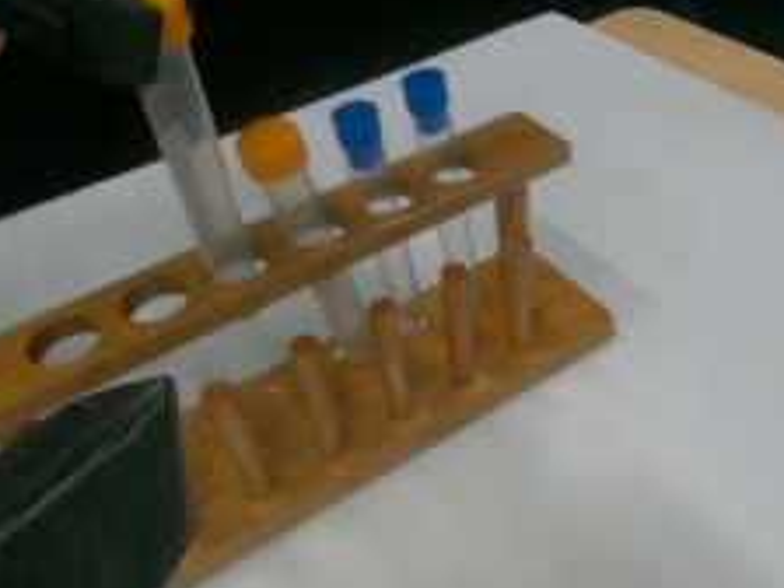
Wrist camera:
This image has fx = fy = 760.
### Hooking the orange cap near column 271, row 145 and towing it rightward across the picture would take it which way, toward the centre or away from the centre?
toward the centre

### After exchanging the two side halves of this picture, would the left half contain the orange cap near column 271, row 145?
no

